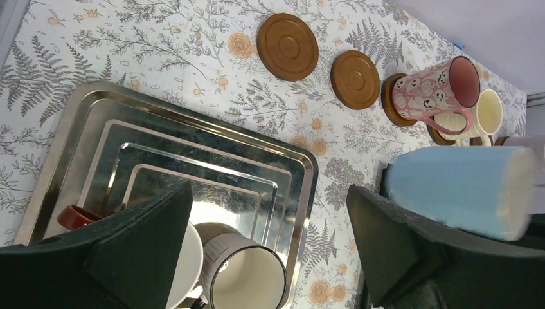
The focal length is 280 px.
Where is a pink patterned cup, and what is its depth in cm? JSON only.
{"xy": [439, 90], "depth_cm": 45.1}
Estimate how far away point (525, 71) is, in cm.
72.6
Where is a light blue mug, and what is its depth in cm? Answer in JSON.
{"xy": [464, 186], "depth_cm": 24.4}
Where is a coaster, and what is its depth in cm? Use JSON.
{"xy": [286, 38], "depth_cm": 44.8}
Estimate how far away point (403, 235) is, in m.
0.09
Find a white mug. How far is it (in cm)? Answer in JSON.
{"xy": [487, 111], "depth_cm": 55.8}
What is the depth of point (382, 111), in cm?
54.2
